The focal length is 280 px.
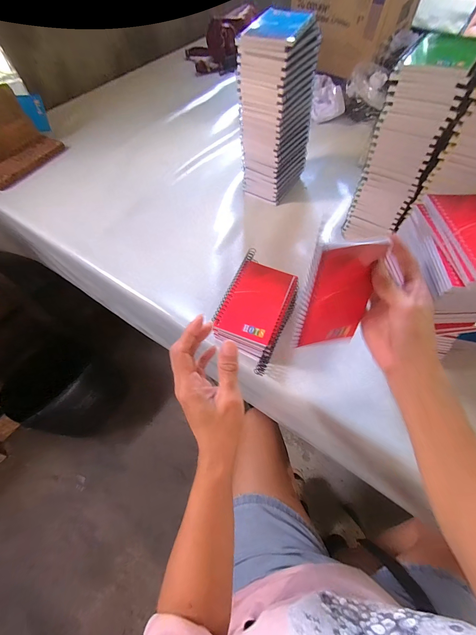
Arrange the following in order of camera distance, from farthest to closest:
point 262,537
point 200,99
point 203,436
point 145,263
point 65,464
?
point 65,464 → point 200,99 → point 145,263 → point 262,537 → point 203,436

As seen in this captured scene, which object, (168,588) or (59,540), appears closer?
(168,588)

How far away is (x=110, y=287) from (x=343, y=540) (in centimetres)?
86.1

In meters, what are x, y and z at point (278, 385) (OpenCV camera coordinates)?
(0.059, 0.099, 0.414)

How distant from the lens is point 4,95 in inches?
25.85

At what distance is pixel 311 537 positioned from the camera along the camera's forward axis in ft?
1.51

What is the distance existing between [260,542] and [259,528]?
0.02m

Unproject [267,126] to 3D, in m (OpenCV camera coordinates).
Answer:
(0.052, -0.341, 0.498)

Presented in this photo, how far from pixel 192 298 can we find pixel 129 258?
6.19 inches

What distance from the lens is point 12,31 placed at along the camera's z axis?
29.01 inches

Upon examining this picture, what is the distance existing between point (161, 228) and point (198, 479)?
500mm

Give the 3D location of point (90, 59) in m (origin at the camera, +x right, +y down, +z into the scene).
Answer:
(-0.476, -0.835, 0.903)

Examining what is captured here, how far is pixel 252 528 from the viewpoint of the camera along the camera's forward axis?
45.8 centimetres

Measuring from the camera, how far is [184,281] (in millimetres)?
523

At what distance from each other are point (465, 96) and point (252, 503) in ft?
2.15

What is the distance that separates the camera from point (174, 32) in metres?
1.06

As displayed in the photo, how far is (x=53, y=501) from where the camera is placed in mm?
974

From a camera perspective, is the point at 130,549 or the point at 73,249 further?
the point at 130,549

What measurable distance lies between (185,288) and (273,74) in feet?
1.20

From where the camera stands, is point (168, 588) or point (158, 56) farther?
point (158, 56)

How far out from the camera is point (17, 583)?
2.810 feet

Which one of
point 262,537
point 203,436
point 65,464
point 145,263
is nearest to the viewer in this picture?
point 203,436

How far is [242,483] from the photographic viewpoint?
51.8cm
